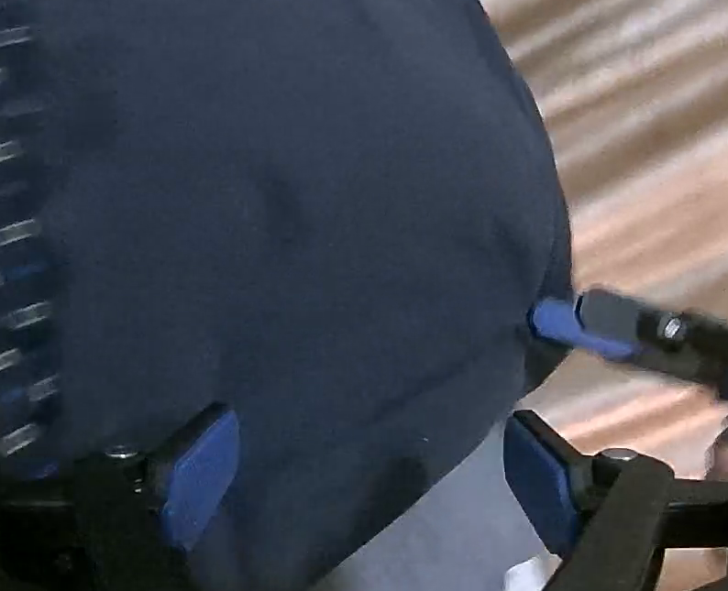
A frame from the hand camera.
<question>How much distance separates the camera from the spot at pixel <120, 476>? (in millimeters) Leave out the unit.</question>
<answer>93</answer>
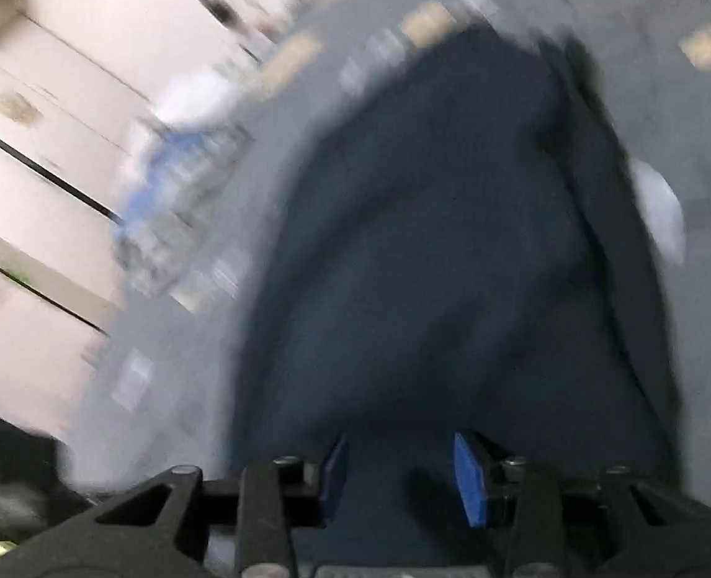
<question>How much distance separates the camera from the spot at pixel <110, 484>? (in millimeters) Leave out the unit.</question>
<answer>511</answer>
